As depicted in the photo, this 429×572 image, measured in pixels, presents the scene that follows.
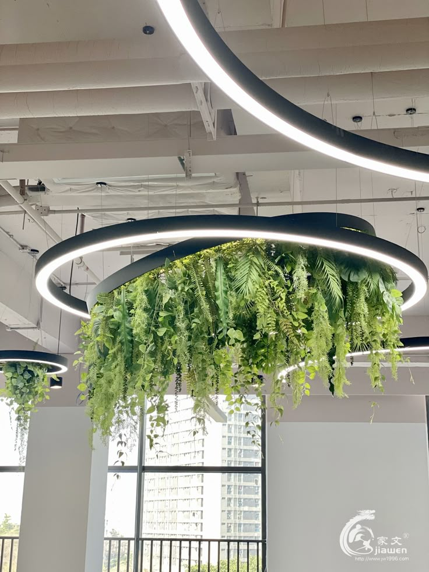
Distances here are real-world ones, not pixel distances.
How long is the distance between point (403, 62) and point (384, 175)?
238 centimetres

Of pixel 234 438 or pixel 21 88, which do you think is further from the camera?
pixel 234 438

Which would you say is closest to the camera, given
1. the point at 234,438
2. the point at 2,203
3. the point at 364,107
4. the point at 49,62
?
the point at 49,62

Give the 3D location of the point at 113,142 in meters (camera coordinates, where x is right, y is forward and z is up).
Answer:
(-0.65, 4.14, 0.93)

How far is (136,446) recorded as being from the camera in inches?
398

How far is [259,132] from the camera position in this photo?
15.8 ft

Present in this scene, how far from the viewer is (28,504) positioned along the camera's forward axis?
827cm

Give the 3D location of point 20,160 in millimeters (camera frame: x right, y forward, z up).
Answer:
(-1246, 4090, 803)

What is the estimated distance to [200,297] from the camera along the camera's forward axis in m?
2.68

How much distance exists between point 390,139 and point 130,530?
790cm

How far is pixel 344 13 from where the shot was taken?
11.9 ft

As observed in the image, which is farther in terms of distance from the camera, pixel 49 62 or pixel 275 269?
pixel 49 62

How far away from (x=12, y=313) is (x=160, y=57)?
15.5ft

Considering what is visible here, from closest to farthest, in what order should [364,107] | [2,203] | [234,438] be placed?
[364,107] → [2,203] → [234,438]

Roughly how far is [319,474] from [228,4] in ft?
21.7

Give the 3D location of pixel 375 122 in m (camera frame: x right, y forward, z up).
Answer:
(1.18, 4.68, 1.20)

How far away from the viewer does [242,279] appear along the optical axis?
8.59 ft

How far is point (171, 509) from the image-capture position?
32.5 feet

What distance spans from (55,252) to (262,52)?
1.40m

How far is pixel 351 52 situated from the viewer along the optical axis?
308 cm

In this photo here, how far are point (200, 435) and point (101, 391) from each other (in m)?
7.31

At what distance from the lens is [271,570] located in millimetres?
8172

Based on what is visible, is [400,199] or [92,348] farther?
[400,199]
